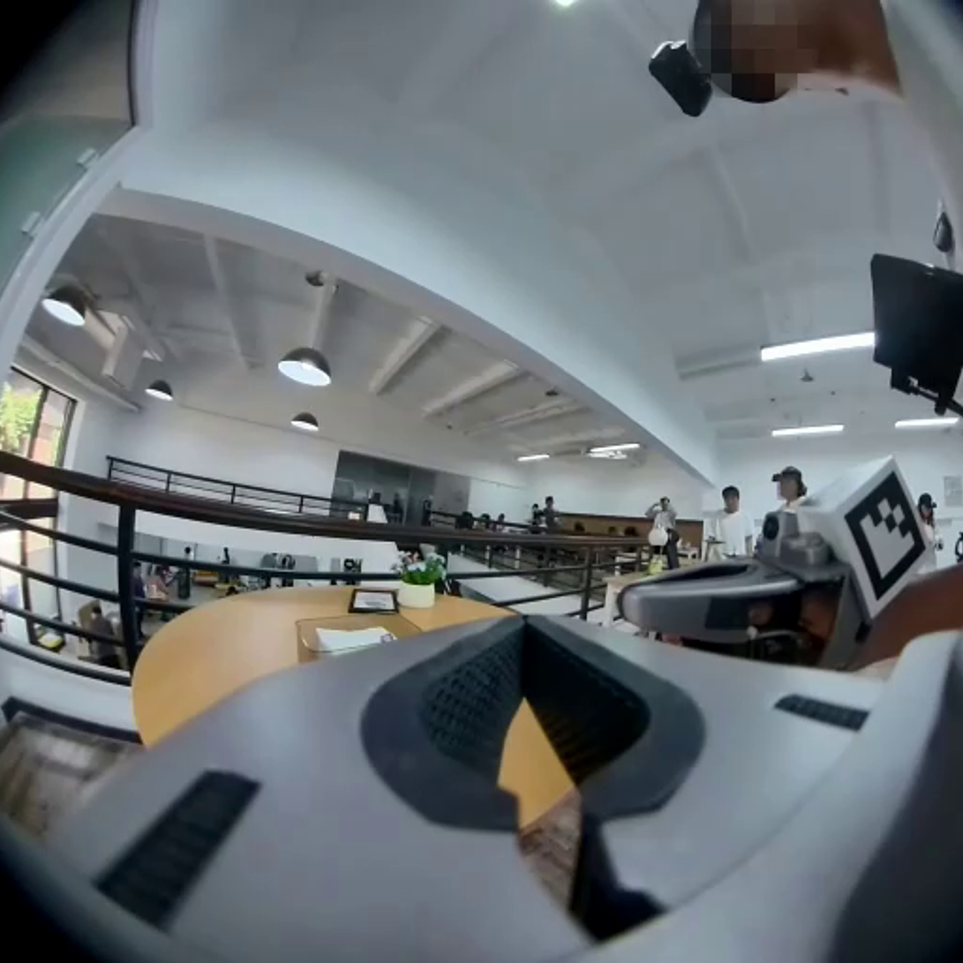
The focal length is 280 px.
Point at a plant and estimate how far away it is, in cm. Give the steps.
Position in the image: (416, 570)
Edges: (395, 568), (444, 568)
Apparent size = 444 − 395 = 49 px
Real size ≈ 16.0 cm
Depth = focal length × real size ÷ apparent size = 280 × 16.0 ÷ 49 = 91.4 cm
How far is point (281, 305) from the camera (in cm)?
288.9
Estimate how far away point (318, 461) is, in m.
4.96
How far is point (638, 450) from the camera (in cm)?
592.4
